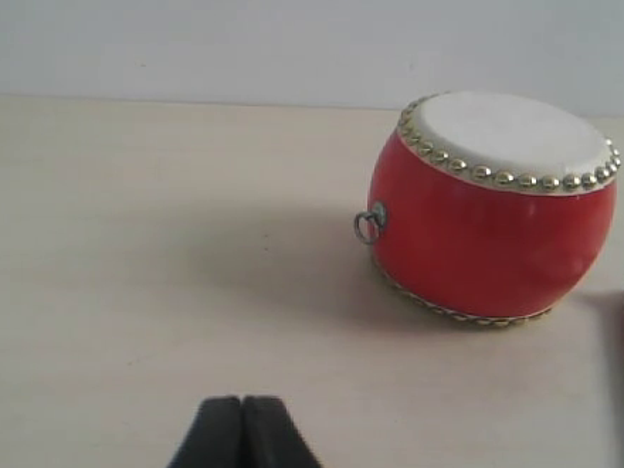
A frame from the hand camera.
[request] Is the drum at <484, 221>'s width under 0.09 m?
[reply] No
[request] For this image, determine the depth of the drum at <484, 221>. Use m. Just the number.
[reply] 0.371
